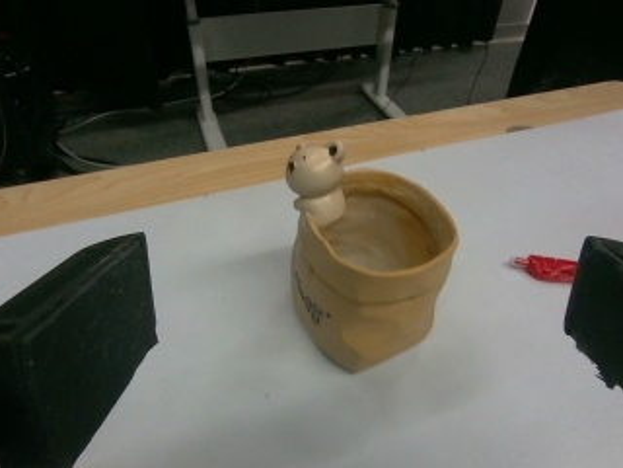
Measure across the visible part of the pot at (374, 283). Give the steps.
Real span ≈ 10.0 cm
Edge pixels: (369, 170), (379, 361)
Span in the image = √((379 - 369)² + (361 - 170)²) = 191 px
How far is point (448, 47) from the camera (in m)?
2.27
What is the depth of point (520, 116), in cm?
48.9
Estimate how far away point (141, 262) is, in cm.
8.3
